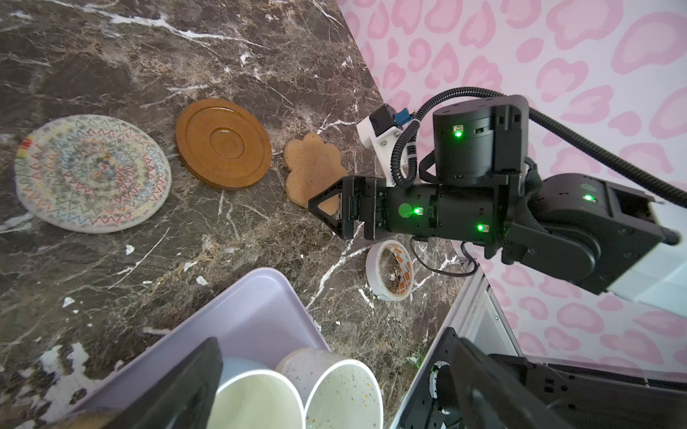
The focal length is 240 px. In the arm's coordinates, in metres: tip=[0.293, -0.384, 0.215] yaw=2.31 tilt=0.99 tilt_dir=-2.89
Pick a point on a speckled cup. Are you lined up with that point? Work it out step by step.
Speckled cup: pixel (335, 383)
Going straight down, the gripper lands at: (216, 329)
Gap right in the image ≈ 0.133 m
Gap up in the image ≈ -0.058 m
Image right, in the arm's axes = (cos(yaw), sin(yaw)) = (cos(2.31), sin(2.31)) = (-0.674, 0.739)
Image up, in the arm's axes = (-sin(yaw), cos(yaw)) = (-0.739, -0.674)
Move = gap right · image right + gap up · image up = 0.133 · (-0.674, 0.739) + (-0.058) · (-0.739, -0.674) = (-0.047, 0.137) m
Goal = tip + move = (0.293, -0.384) + (-0.047, 0.137) = (0.246, -0.247) m
Distance to move = √((-0.047)² + 0.137²) = 0.145 m
Lined up (within 0.02 m)? 0.145 ≥ 0.02, so no
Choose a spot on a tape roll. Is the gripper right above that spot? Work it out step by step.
Tape roll: pixel (373, 269)
Going straight down, the gripper lands at: (216, 329)
Gap right in the image ≈ 0.210 m
Gap up in the image ≈ 0.073 m
Image right, in the arm's axes = (cos(yaw), sin(yaw)) = (cos(2.31), sin(2.31)) = (-0.674, 0.739)
Image up, in the arm's axes = (-sin(yaw), cos(yaw)) = (-0.739, -0.674)
Move = gap right · image right + gap up · image up = 0.210 · (-0.674, 0.739) + 0.073 · (-0.739, -0.674) = (-0.195, 0.106) m
Goal = tip + move = (0.293, -0.384) + (-0.195, 0.106) = (0.098, -0.278) m
Distance to move = √((-0.195)² + 0.106²) = 0.222 m
Lined up (within 0.02 m)? 0.222 ≥ 0.02, so no
